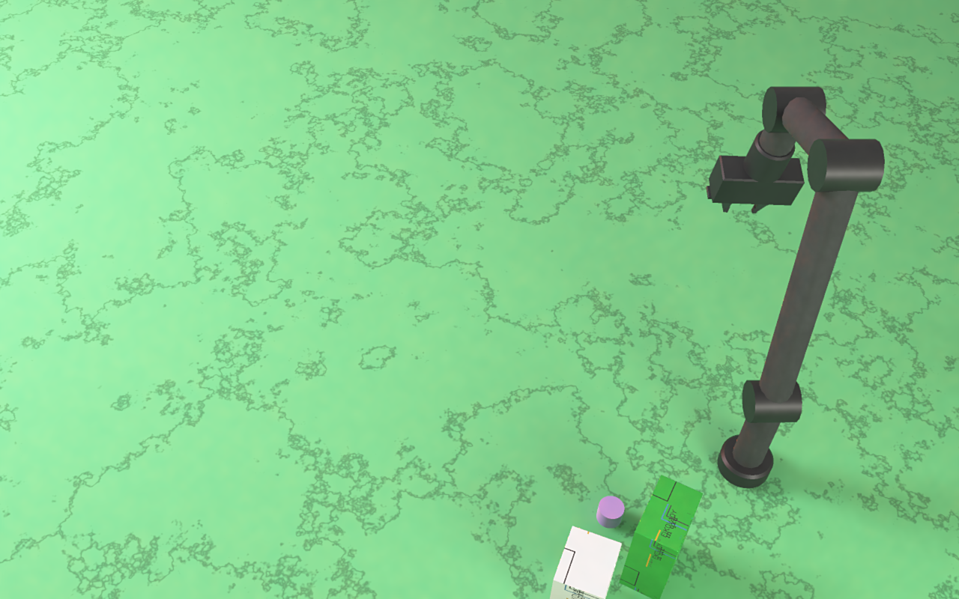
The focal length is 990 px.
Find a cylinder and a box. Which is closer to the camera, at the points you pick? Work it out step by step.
Cylinder: at (610, 511), depth ≈ 141.2 cm
Box: at (659, 537), depth ≈ 125.3 cm
Compare the depths: 125.3 < 141.2
Closer: box
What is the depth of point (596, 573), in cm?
125.2
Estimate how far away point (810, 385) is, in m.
1.604
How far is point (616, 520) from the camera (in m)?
1.410
